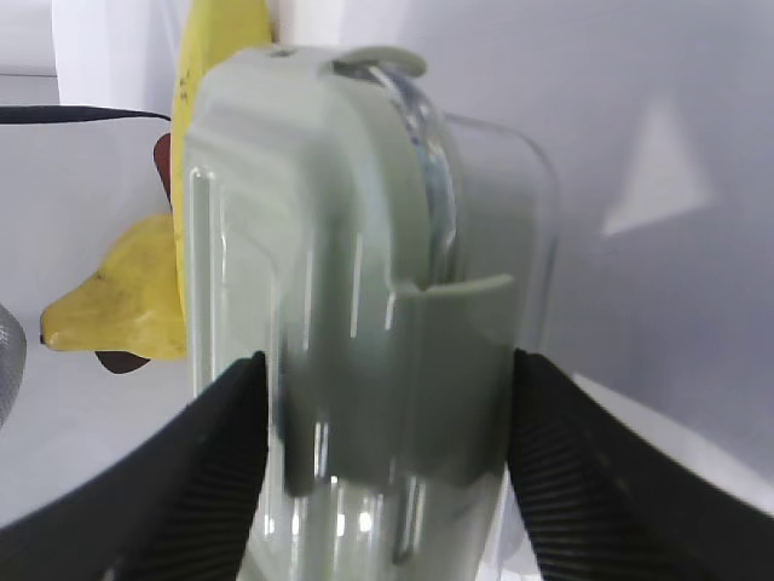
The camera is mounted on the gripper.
Question: The banana near 134,291: nearer than 140 mm to the end effector's fingertips? Answer yes or no.
Answer: no

Question: The box near 350,241: nearer than 90 mm to the end effector's fingertips? Answer yes or no.
Answer: yes

